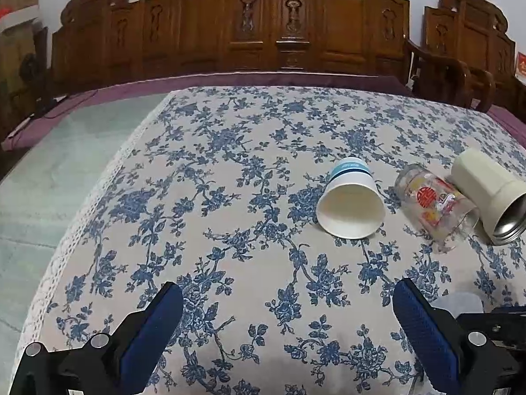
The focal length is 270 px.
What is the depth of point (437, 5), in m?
1.006
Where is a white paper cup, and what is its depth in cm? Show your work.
Pixel: (351, 207)
Edge pixels: (316, 214), (376, 188)
Size in the image = √((376 - 316)² + (214 - 188)²) = 65 px
True size ≈ 6.8 cm
Depth = focal length × true size / size in the image = 270 × 6.8 / 65 = 28.2 cm
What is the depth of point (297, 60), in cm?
117.8
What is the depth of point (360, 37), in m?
1.119
